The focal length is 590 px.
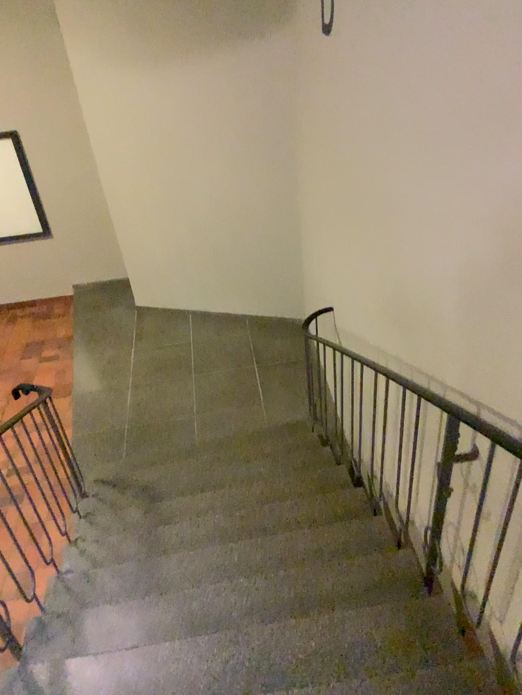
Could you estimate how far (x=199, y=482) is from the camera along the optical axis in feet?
12.2

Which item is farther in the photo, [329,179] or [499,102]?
[329,179]

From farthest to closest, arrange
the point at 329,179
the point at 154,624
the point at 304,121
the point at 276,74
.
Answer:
the point at 276,74
the point at 304,121
the point at 329,179
the point at 154,624

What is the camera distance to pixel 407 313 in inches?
98.2

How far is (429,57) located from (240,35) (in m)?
3.04

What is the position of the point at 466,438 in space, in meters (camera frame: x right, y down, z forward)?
(0.70, 0.31, 2.02)

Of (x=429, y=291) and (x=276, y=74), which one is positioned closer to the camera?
(x=429, y=291)

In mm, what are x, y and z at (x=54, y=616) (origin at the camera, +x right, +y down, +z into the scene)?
(-843, 1096, 2425)

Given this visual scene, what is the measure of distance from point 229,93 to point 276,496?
11.0 feet

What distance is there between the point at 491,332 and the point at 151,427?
366 centimetres

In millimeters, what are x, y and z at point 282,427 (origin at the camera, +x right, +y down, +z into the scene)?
(166, 619, 4595)

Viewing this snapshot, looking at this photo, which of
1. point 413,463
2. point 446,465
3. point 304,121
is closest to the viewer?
point 446,465

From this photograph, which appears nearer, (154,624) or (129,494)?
(154,624)

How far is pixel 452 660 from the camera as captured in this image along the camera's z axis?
1.89 m

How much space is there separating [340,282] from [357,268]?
48 cm

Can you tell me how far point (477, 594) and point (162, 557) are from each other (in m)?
1.44

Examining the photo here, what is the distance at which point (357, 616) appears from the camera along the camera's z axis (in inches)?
86.1

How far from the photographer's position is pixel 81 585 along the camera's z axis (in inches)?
105

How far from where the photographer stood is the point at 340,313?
12.7ft

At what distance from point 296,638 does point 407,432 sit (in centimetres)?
94

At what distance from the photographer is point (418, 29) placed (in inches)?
74.2

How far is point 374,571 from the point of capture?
8.12ft

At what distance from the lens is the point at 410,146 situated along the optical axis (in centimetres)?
215
